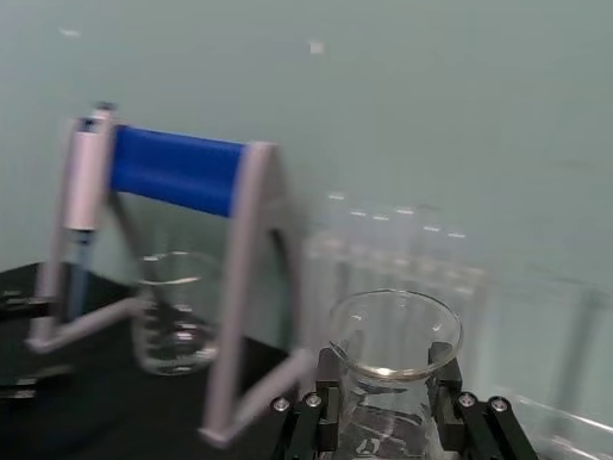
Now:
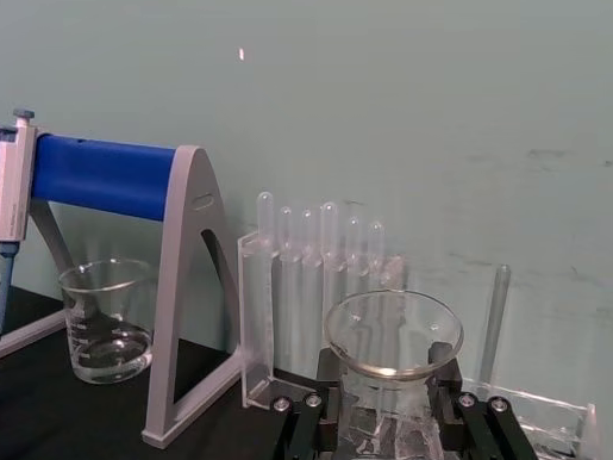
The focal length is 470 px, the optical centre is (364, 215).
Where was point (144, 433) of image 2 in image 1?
[202, 430]
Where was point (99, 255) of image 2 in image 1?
[170, 248]
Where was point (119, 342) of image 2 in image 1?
[184, 335]
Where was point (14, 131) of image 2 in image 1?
[94, 122]
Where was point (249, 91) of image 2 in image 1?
[323, 86]
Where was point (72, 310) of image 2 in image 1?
[139, 300]
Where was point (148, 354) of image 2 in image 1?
[211, 349]
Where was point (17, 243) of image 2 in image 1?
[91, 232]
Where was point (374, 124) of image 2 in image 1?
[455, 124]
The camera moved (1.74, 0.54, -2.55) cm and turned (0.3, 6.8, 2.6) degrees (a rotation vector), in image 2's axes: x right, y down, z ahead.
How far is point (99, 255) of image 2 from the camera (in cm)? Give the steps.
Same point in image 1: (170, 248)
Lens distortion: small
With the camera's turn undone = (170, 248) rotated by (-0.3, -6.8, -2.6) degrees = (103, 263)
Disparity in y = 263 − 255 = 8 px, too small to triangulate
Estimated depth ≈ 64.5 cm
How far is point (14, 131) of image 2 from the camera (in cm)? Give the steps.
Same point in image 1: (94, 122)
Lens distortion: small
With the camera's turn undone = (94, 122) rotated by (-0.3, -6.8, -2.6) degrees = (10, 132)
Disparity in x = 10 − 14 = -4 px, too small to triangulate
Estimated depth ≈ 47.6 cm
